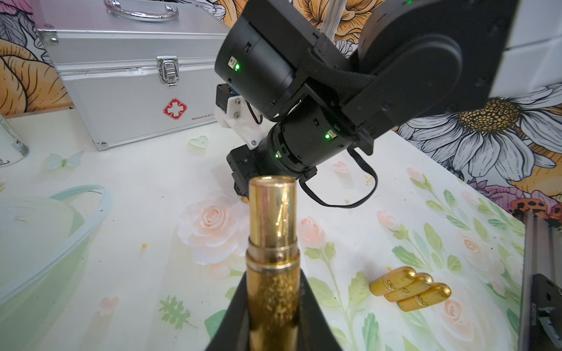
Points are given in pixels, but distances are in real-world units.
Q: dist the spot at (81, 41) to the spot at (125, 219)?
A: About 8.2 in
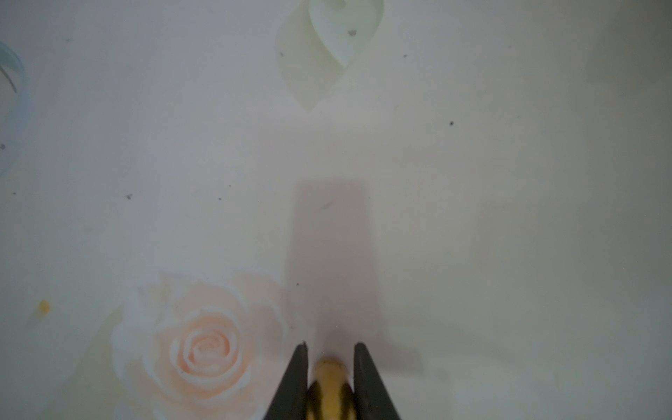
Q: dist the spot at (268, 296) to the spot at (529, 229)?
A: About 4.7 in
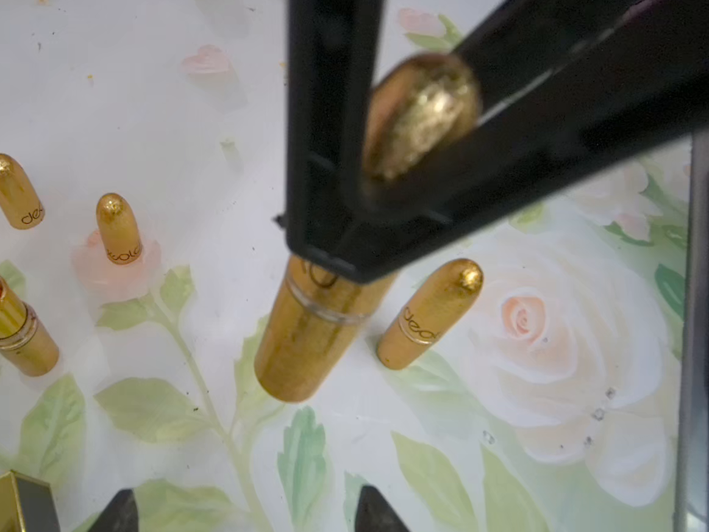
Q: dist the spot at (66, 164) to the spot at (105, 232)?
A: About 3.1 in
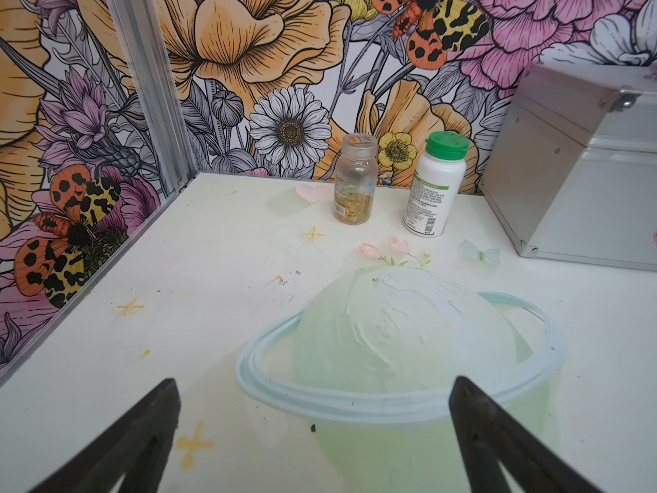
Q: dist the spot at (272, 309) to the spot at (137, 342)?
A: About 4.4 in
